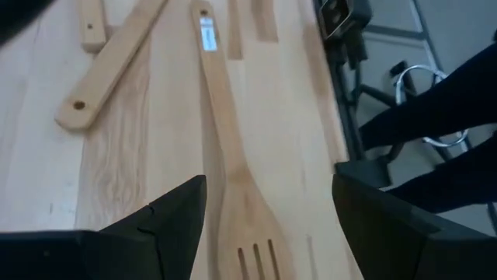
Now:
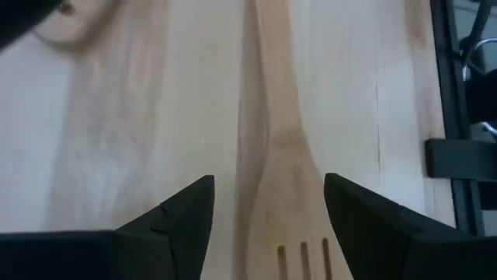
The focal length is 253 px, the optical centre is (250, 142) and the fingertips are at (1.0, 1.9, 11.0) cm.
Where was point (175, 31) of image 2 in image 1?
[154, 108]
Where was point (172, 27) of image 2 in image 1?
[152, 105]
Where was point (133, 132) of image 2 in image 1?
[129, 184]
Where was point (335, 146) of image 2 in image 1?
[273, 176]
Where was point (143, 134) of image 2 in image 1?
[137, 185]
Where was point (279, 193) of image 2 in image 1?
[236, 214]
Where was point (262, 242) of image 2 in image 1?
[227, 246]
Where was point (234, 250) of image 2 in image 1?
[209, 257]
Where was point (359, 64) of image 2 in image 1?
[282, 116]
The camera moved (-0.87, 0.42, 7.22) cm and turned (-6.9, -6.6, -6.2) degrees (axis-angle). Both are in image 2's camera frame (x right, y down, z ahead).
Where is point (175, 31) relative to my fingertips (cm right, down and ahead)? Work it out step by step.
Match in image 1: (154, 108)
Lens distortion: small
Without the rotation = (154, 108) rotated by (6.9, 6.6, 6.2) degrees = (190, 70)
Parallax in y = 70 - 31 = 39 px
Pixels from centre = 70 - 142 = -72 px
Depth = (focal length * move down - pixels from centre * move ahead) / parallax = (253 * 0.42 - (-72) * 7.22) / 39 = (106.26 - (-519.84)) / 39 = 626.1 / 39 = 16.1 cm
Right of the camera = (x - centre x) * depth / focal length = (175 - 250) * 16.1 / 253 = -4.8 cm
Down from the camera = (y - centre y) * depth / focal length = (31 - 142) * 16.1 / 253 = -7.1 cm
Offset = (right, down, depth) - fingertips = (-4.8, -7.1, 16.1) - (1.0, 1.9, 11.0) = (-5.8, -9.0, 5.1) cm
If I closed now, would that point be between the fingertips? no
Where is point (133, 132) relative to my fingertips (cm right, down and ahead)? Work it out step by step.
Match in image 1: (129, 184)
Lens distortion: small
Without the rotation = (129, 184) rotated by (6.9, 6.6, 6.2) degrees = (162, 141)
Parallax in x = 162 - 133 = 29 px
Pixels from centre = 162 - 250 = -88 px
Depth = (focal length * move right - pixels from centre * move ahead) / parallax = (253 * (-0.87) - (-88) * 7.22) / 29 = (-220.11 - (-635.36)) / 29 = 415.25 / 29 = 14.3 cm
Right of the camera = (x - centre x) * depth / focal length = (133 - 250) * 14.3 / 253 = -6.6 cm
Down from the camera = (y - centre y) * depth / focal length = (132 - 142) * 14.3 / 253 = -0.6 cm
Offset = (right, down, depth) - fingertips = (-6.6, -0.6, 14.3) - (1.0, 1.9, 11.0) = (-7.6, -2.5, 3.3) cm
If I closed now, would that point be between the fingertips? no
